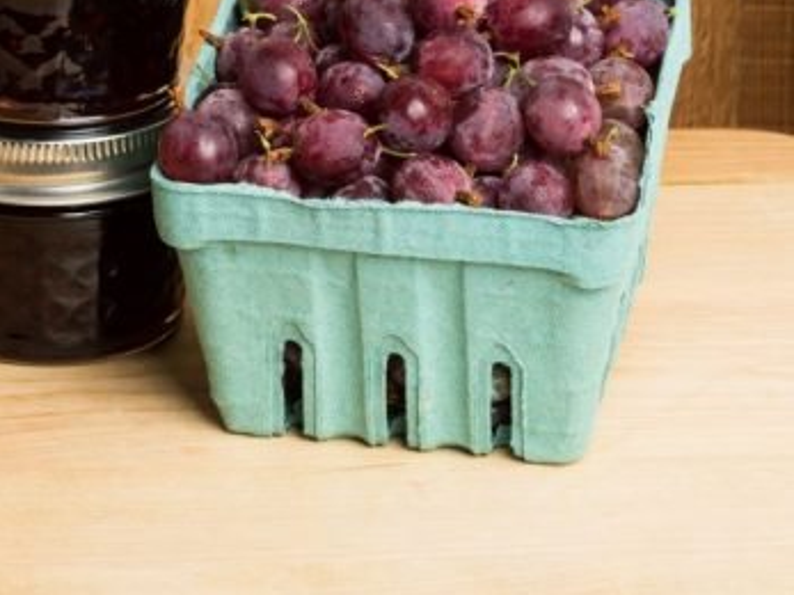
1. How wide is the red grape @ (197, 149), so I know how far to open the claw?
2 cm
